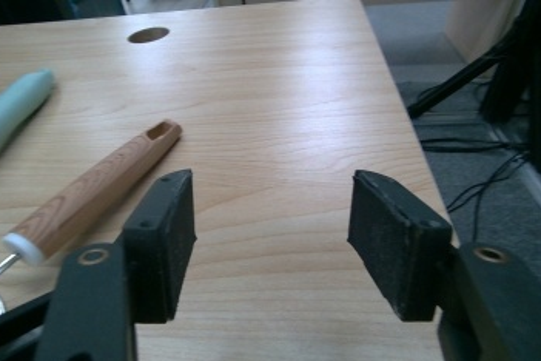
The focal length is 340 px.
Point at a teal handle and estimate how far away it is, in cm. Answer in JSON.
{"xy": [19, 101], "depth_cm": 26.3}
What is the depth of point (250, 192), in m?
0.19
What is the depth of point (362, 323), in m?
0.13
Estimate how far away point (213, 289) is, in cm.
14.9
